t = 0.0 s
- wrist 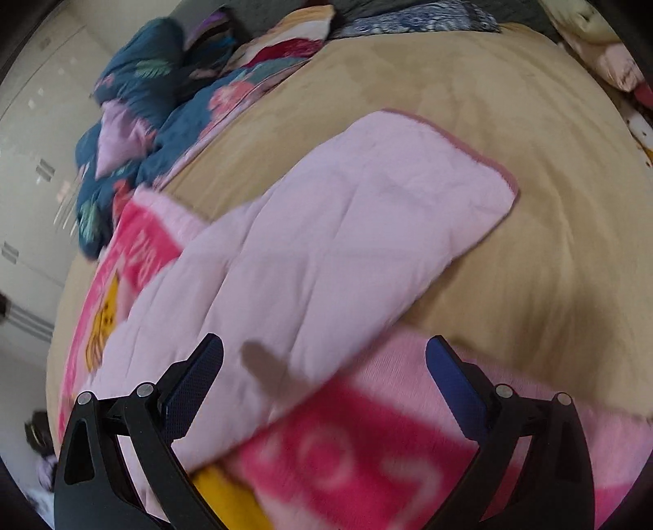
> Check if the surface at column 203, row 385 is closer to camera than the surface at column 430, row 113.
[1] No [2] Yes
2
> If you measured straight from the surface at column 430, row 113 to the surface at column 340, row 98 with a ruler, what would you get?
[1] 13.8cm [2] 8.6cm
1
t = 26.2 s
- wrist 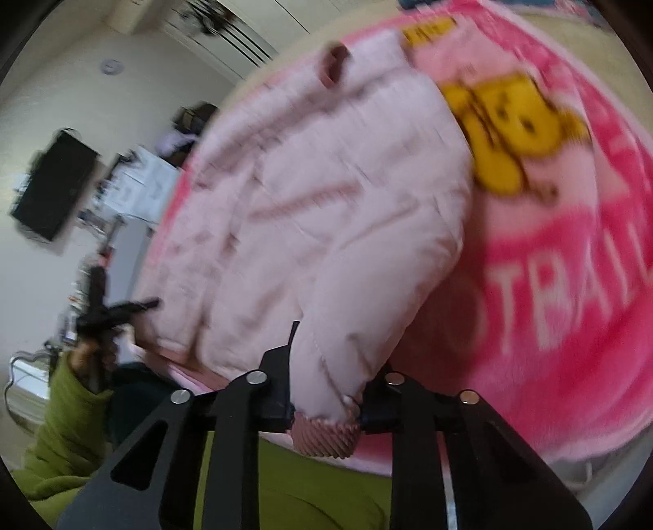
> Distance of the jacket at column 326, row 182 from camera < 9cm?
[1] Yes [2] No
2
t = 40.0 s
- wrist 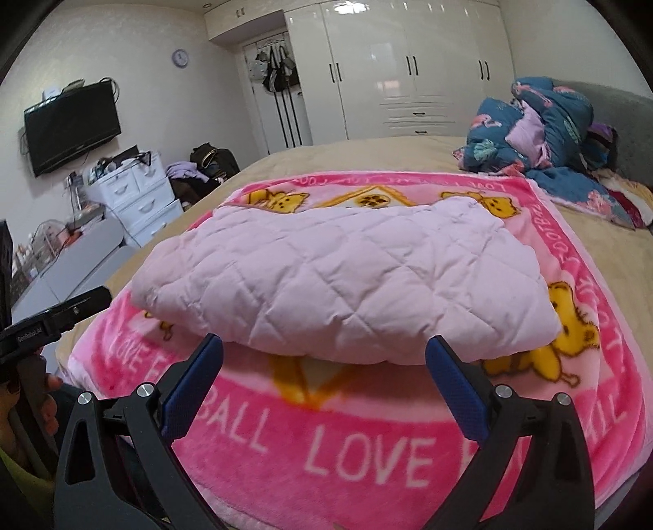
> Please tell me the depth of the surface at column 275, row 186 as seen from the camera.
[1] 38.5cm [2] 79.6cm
2
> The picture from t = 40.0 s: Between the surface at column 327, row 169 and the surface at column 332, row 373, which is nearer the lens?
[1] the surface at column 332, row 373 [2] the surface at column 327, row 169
1
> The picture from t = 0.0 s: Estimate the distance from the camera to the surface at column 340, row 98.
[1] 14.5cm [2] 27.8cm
2
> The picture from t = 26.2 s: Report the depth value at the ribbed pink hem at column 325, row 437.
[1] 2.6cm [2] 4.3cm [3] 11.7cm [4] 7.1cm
4
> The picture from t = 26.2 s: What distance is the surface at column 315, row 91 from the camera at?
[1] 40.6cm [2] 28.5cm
2
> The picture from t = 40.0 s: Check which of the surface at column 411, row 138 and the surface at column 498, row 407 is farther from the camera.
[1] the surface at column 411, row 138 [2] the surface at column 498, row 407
1
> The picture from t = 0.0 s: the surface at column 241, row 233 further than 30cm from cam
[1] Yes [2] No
2
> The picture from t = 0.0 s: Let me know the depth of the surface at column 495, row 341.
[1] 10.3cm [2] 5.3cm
1
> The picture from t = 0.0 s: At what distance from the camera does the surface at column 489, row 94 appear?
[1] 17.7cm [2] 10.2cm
1
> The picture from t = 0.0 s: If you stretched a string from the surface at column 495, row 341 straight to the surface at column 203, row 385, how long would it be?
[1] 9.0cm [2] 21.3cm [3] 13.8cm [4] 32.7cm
3
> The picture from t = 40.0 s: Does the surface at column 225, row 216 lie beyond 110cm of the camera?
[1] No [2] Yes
1
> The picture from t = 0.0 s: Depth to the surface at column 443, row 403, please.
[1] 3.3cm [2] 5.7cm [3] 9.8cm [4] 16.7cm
3
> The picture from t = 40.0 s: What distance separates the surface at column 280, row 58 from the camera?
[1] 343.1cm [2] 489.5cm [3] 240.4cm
3
